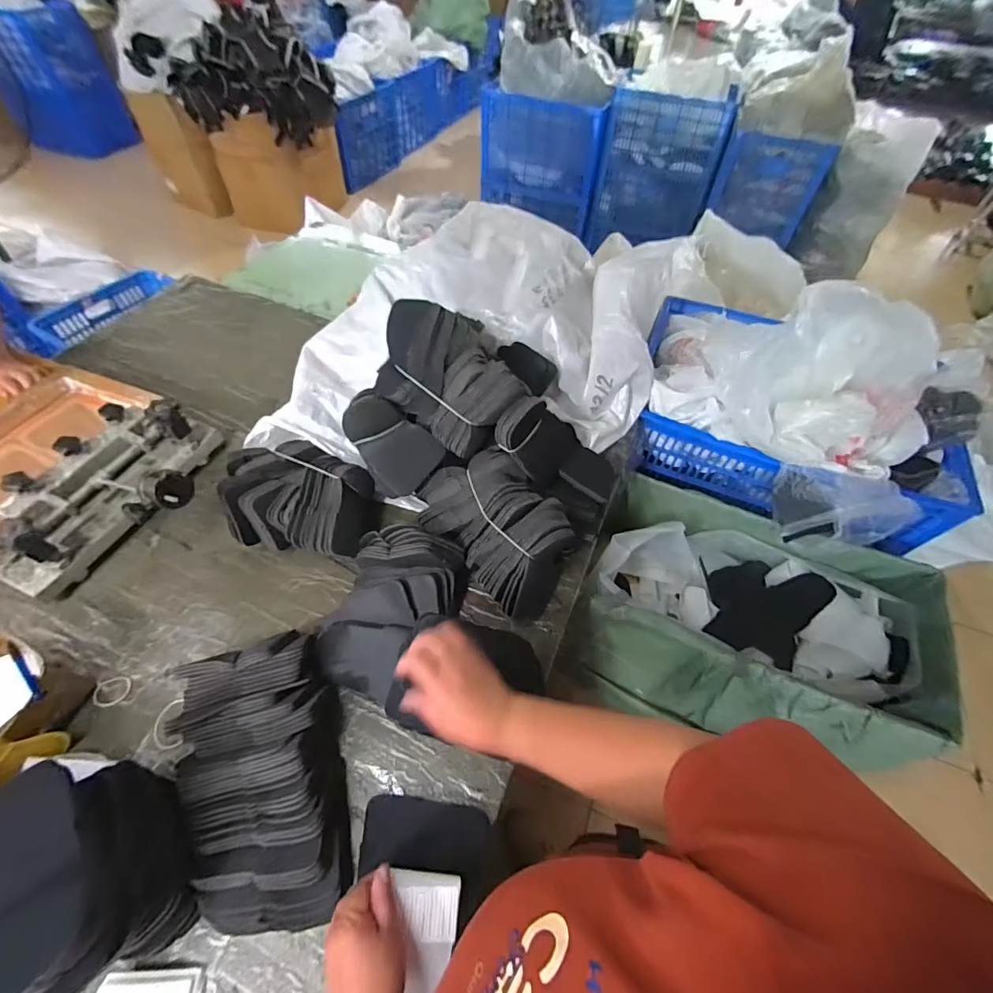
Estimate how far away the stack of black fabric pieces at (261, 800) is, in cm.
53.5
